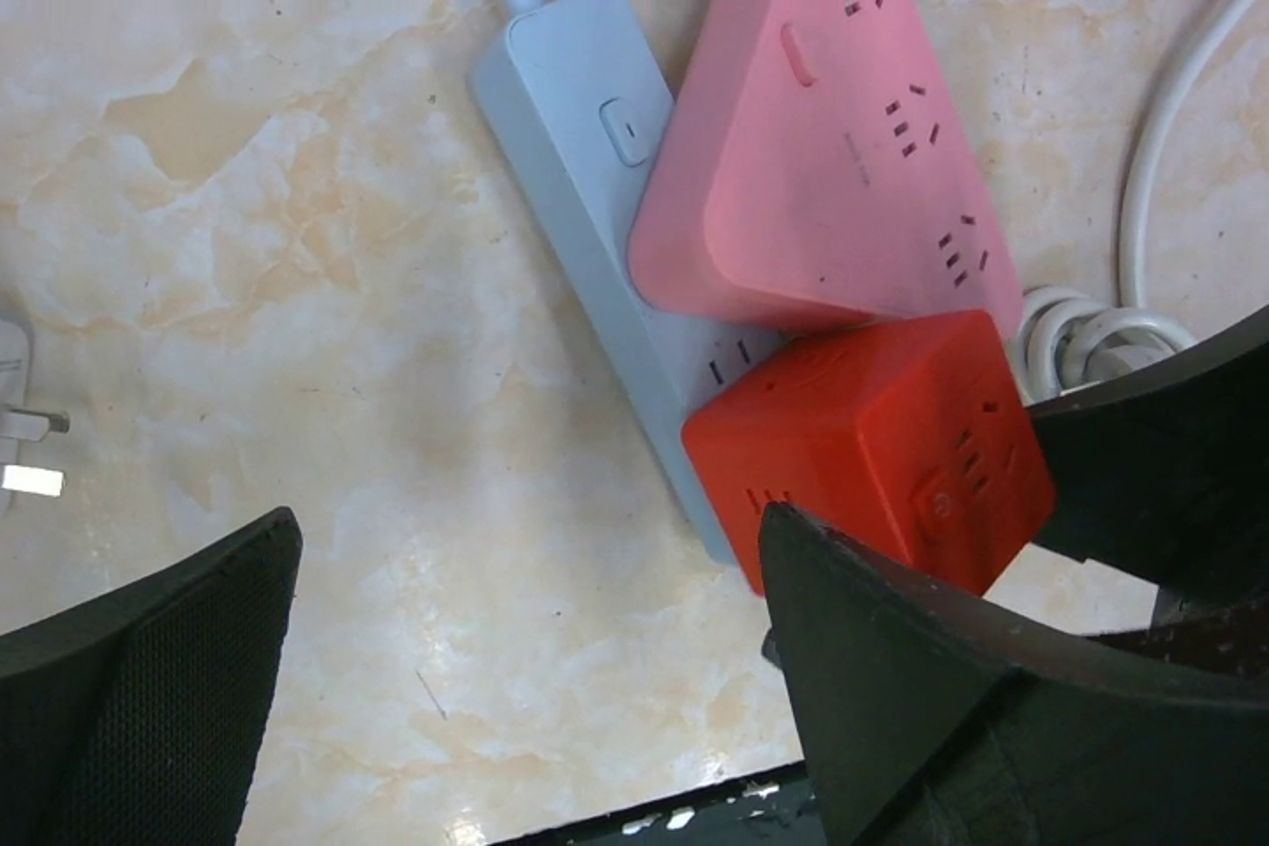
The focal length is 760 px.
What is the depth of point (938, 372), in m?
0.17
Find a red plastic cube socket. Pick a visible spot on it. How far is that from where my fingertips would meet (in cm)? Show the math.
Where the fingertips would meet: at (534, 522), depth ≈ 14.9 cm
Red plastic cube socket: at (871, 430), depth ≈ 16.4 cm
Ahead = object depth - fingertip depth = 16.4 - 14.9 = 1.5 cm
Right of the fingertips ≈ 7.3 cm
Down from the fingertips ≈ -1.8 cm
Straight-line distance = √(ahead² + right² + down²) = √(1.5² + 7.3² + (-1.8)²) = 7.7 cm
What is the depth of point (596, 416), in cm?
24.8
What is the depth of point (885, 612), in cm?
9.8
